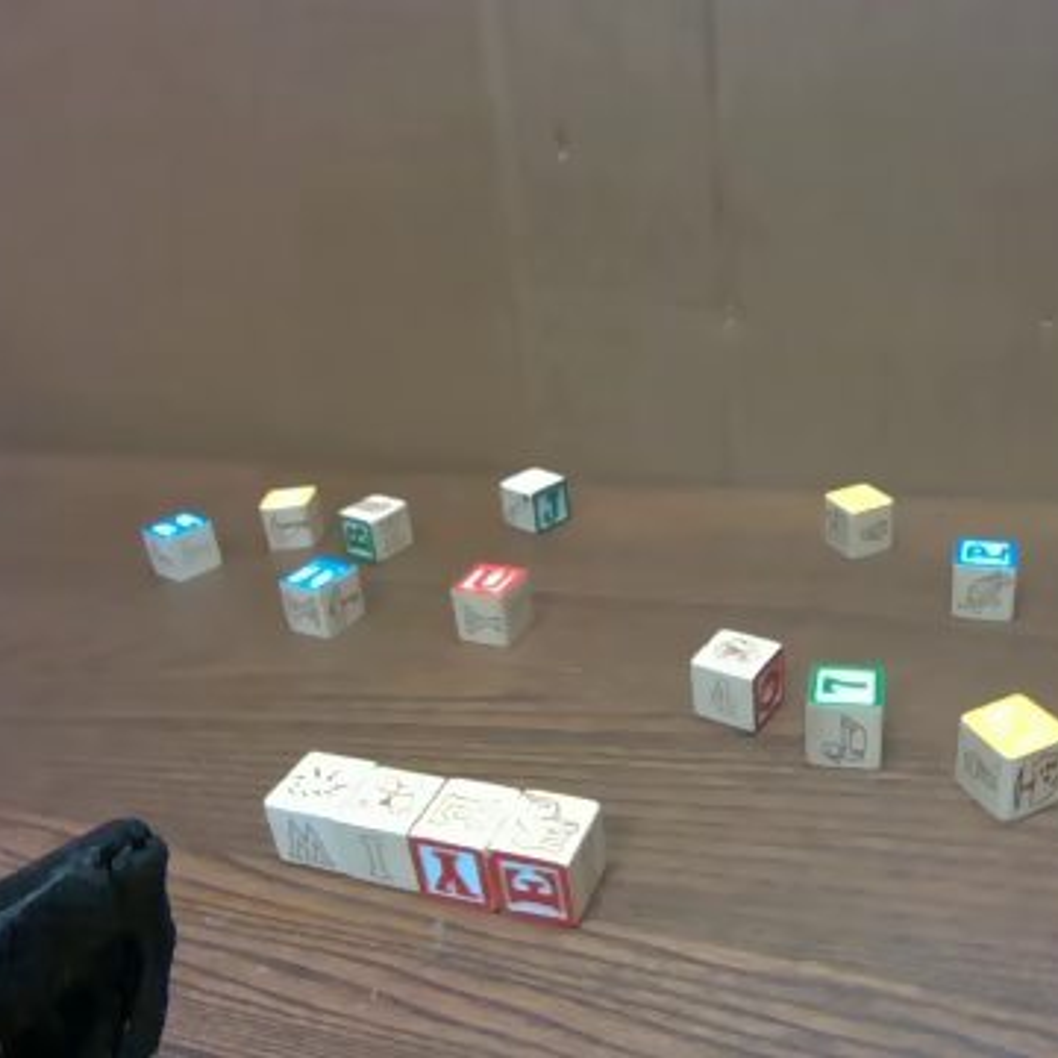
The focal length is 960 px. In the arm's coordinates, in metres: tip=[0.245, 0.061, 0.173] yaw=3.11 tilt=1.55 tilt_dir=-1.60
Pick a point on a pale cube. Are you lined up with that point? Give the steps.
Pale cube: pixel (1012, 736)
Going straight down, the gripper lands: below the picture
Error right in the picture ~ 0.113 m
Error up in the picture ~ 0.210 m
Picture right, in the arm's axes = (cos(yaw), sin(yaw)) = (cos(3.11), sin(3.11)) = (-1.000, 0.032)
Picture up, in the arm's axes = (-sin(yaw), cos(yaw)) = (-0.032, -1.000)
Move = error right * picture right + error up * picture up = 0.113 * (-1.000, 0.032) + 0.210 * (-0.032, -1.000) = (-0.120, -0.206) m
Goal = tip + move = (0.245, 0.061) + (-0.120, -0.206) = (0.125, -0.145) m
Distance to move = sqrt((-0.120)**2 + (-0.206)**2) = 0.238 m
Lined up (within 0.02 m)? 0.238 >= 0.02, so no
